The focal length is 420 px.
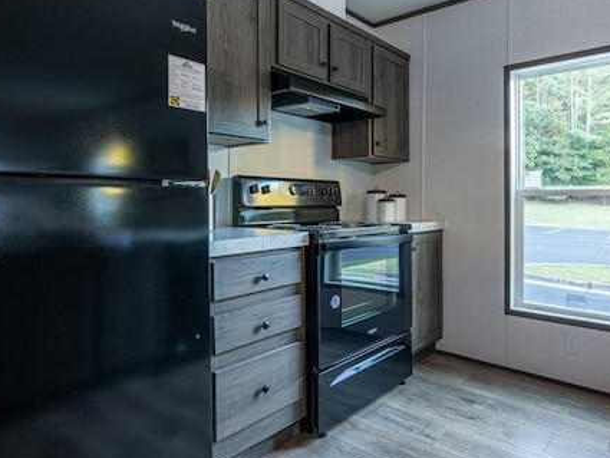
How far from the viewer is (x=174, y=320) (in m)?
1.15

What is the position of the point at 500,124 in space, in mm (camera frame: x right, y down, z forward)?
(1223, -657, 2497)

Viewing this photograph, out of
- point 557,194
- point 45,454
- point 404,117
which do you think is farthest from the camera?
point 404,117

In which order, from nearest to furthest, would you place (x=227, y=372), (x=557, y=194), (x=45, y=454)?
(x=45, y=454) < (x=227, y=372) < (x=557, y=194)

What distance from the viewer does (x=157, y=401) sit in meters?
1.12

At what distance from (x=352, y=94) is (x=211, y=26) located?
36.5 inches

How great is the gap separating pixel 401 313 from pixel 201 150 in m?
1.62

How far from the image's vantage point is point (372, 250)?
2.19 m

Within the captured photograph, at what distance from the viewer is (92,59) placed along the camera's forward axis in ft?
3.16

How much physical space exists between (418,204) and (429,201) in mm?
99

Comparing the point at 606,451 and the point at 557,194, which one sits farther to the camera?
the point at 557,194

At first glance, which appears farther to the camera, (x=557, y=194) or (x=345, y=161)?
(x=345, y=161)

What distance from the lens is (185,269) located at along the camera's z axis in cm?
116

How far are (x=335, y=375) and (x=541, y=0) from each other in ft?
7.86

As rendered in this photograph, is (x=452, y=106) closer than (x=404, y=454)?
No

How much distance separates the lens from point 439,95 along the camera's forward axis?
2.78 m

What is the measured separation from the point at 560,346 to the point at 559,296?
0.94 ft

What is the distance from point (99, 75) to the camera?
976 mm

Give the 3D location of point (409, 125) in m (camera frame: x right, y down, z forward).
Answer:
(0.76, -0.75, 2.96)

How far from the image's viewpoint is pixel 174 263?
3.73ft

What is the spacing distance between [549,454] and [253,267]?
4.79 feet

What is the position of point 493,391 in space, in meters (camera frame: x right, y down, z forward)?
(1.05, 0.90, 2.30)

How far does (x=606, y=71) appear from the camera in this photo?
84.6 inches
